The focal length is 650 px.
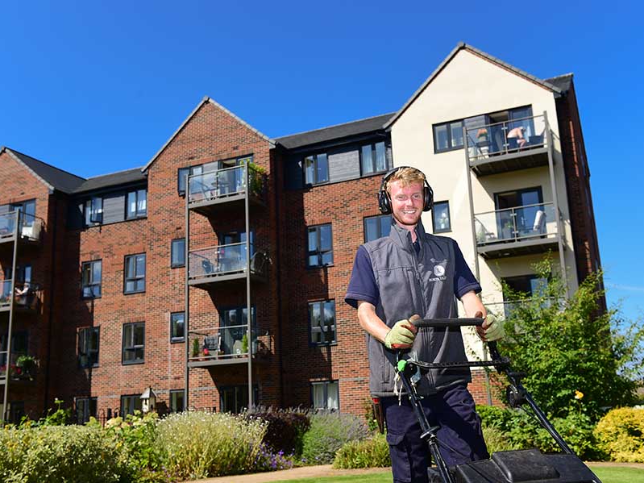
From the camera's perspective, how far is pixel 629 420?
12714 mm

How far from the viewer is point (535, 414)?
325 cm

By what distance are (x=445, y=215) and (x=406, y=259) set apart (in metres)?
17.6

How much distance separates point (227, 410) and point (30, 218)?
1217 cm

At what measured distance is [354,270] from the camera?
160 inches

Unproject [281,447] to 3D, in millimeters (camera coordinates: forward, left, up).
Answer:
(16258, 1002, -5138)

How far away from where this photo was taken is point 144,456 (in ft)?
41.6

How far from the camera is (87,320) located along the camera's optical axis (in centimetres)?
2615

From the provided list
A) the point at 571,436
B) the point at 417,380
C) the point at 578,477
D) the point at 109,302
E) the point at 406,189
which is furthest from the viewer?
the point at 109,302

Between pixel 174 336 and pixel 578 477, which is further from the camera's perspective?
pixel 174 336

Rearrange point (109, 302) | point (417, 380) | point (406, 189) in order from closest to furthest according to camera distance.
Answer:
point (417, 380)
point (406, 189)
point (109, 302)

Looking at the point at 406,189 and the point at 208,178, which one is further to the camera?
the point at 208,178

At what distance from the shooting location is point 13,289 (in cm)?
2490

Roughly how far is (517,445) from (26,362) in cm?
1926

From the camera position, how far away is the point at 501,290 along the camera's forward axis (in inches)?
708

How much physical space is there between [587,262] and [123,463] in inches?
565

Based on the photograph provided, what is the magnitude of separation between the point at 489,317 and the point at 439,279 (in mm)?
408

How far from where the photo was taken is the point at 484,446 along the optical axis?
3642 mm

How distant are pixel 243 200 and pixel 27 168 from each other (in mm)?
11370

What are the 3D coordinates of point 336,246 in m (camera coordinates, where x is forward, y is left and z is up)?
(22.68, -0.51, -0.17)

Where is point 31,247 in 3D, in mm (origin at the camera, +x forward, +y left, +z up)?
(26937, 11906, -264)

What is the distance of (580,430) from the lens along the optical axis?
41.7 ft

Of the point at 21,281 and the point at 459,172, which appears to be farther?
the point at 21,281
